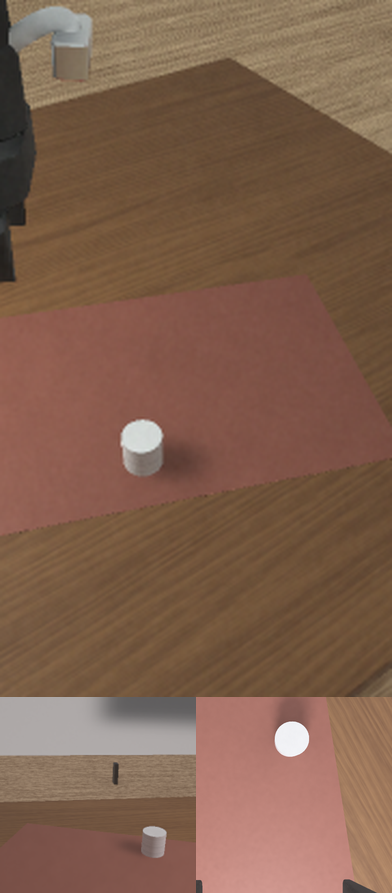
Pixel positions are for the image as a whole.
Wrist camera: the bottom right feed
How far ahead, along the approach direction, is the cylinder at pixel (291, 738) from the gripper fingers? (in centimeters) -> 21.2
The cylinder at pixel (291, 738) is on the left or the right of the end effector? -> right
